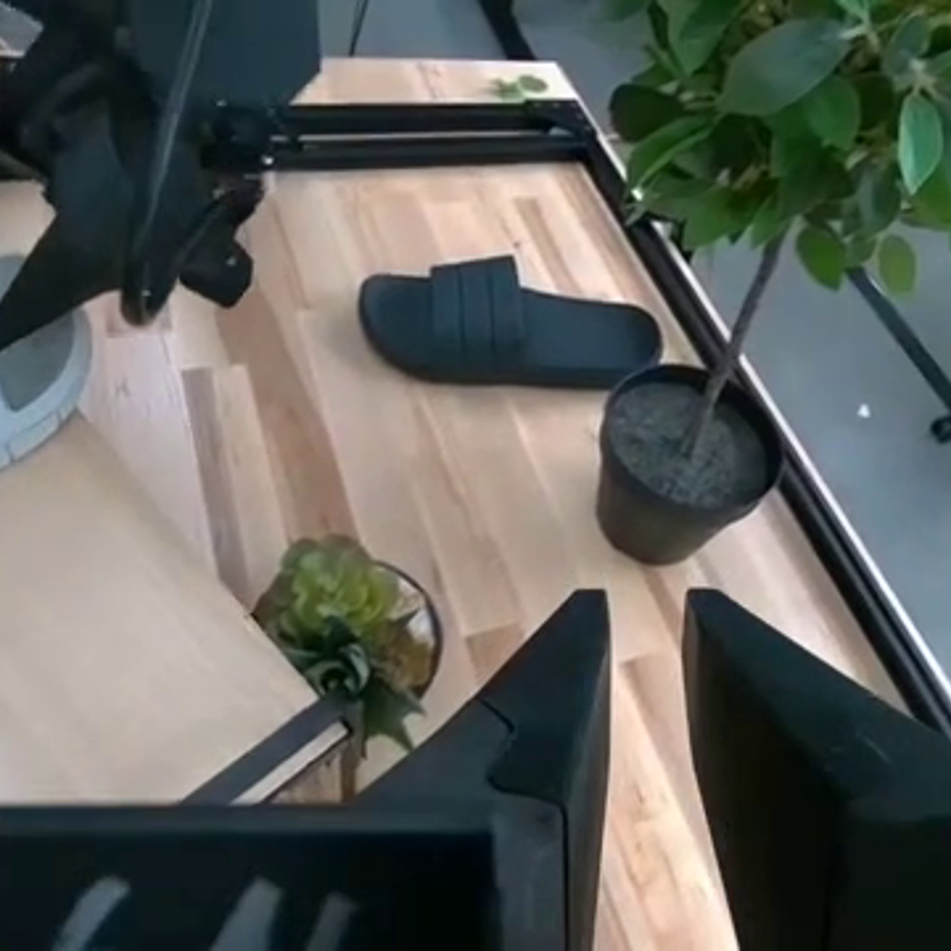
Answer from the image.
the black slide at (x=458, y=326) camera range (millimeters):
652
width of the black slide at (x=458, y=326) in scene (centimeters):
10.0
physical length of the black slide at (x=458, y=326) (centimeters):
24.3
